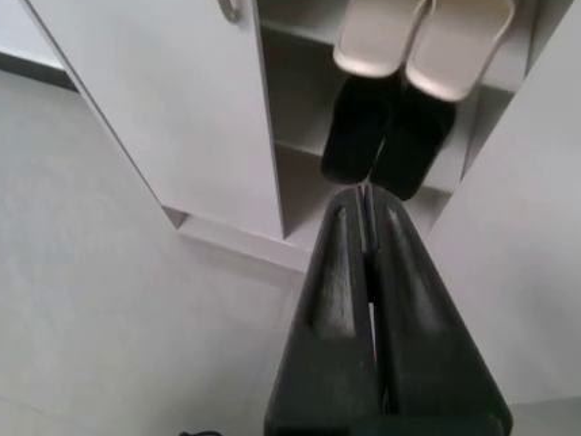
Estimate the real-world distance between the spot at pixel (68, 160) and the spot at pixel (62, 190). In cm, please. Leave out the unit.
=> 8
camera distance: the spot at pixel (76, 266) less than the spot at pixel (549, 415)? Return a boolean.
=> False
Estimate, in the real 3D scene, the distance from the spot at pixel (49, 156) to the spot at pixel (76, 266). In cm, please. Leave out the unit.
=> 31
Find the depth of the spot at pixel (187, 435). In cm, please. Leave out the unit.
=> 88
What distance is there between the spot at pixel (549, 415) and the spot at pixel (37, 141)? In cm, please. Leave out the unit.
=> 132
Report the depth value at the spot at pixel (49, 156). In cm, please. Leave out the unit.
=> 114
